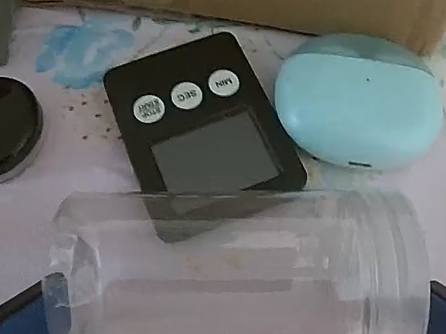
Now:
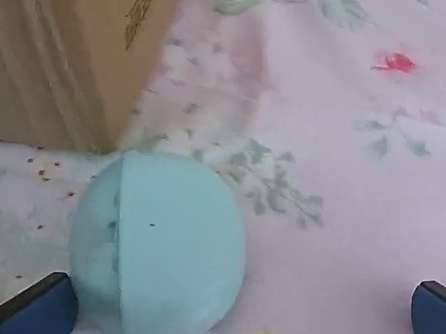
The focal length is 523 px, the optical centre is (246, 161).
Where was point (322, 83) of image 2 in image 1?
out of view
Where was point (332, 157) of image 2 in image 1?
out of view
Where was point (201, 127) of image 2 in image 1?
out of view
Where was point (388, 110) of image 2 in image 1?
out of view
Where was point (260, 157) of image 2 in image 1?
out of view
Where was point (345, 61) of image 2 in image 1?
out of view
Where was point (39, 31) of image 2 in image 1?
out of view
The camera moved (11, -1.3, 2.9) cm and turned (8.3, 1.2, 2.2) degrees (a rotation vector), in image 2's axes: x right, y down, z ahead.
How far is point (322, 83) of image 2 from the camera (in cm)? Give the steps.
In image 1: out of view, so can't triangulate
Depth ≈ 19.8 cm
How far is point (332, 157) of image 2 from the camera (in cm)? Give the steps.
In image 1: out of view, so can't triangulate
Depth ≈ 17.9 cm
